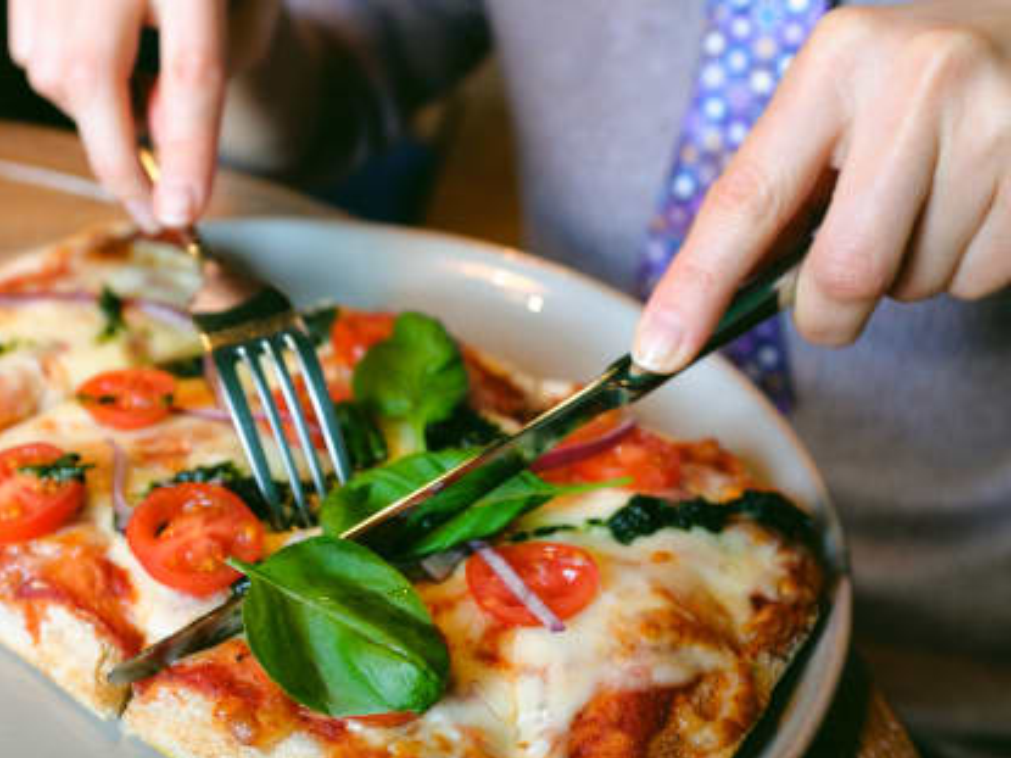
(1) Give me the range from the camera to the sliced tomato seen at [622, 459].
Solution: Looks like 40.2 centimetres.
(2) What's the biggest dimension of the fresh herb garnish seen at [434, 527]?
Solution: 7.2 centimetres end to end.
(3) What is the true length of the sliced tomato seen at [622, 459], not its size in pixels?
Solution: That's around 3.4 centimetres.
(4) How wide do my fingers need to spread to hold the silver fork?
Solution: About 2.7 centimetres across.
